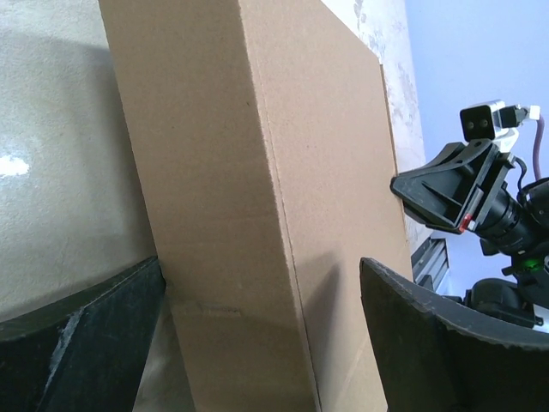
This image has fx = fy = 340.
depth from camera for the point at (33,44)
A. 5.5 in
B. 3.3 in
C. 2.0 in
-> A
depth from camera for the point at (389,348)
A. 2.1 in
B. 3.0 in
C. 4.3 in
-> C
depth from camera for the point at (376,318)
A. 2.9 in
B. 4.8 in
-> B
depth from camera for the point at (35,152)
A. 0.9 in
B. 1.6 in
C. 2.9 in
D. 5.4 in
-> D
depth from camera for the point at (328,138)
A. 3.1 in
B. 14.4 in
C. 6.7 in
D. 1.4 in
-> C
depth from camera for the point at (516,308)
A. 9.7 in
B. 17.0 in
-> B
